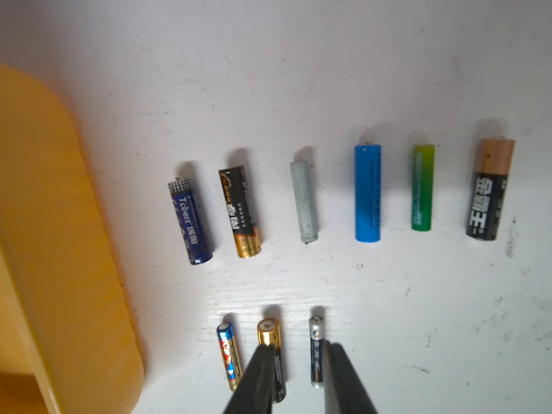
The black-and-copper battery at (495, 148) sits 13 cm from the gripper's fingertips.
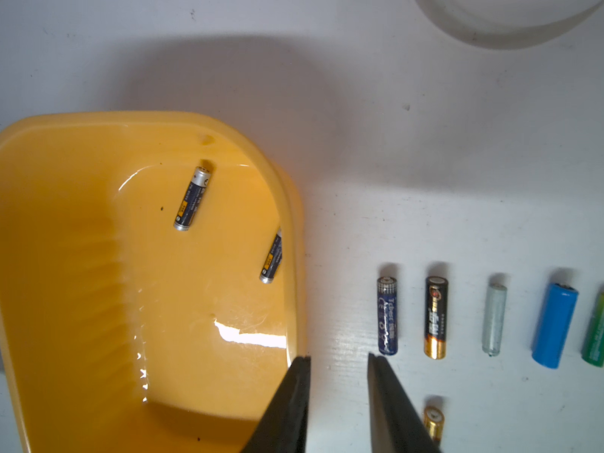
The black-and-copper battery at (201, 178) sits 14 cm from the gripper's fingertips.
